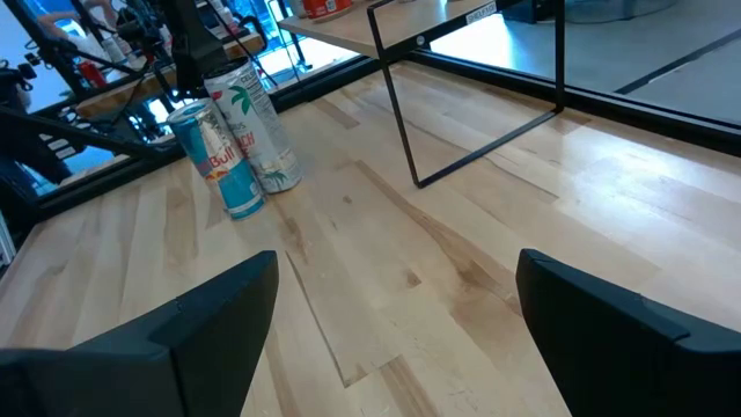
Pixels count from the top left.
Operator: Does the can near (197, 122) stretch wider than 0.1 metres? Write 1 for yes and 0 for no.
Robot: 0
Operator: Range to the can near (197, 122) in meters? Number only.
Robot: 0.392
Operator: Looking at this picture, how long is the can near (197, 122) in meters? Number only.
Robot: 0.140
